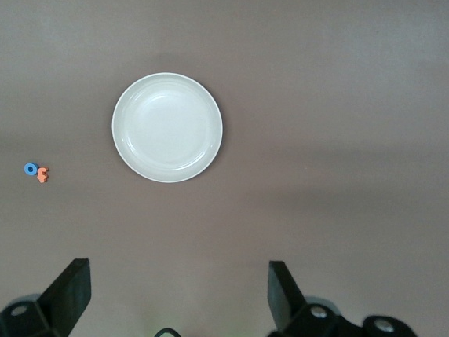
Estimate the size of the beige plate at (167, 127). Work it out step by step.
Actual size: about 20.1 cm
Edges: (111, 127), (223, 127)
Size in pixels = 223 - 111 = 112 px
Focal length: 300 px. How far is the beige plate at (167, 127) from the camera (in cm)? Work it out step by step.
Depth = focal length * actual size / size in pixels = 300 * 20.1 / 112 = 53.8 cm
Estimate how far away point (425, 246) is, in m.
0.611
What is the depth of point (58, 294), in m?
0.117
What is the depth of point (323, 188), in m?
0.588
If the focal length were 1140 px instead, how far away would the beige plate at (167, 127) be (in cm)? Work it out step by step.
Depth = focal length * actual size / size in pixels = 1140 * 20.1 / 112 = 204.6 cm
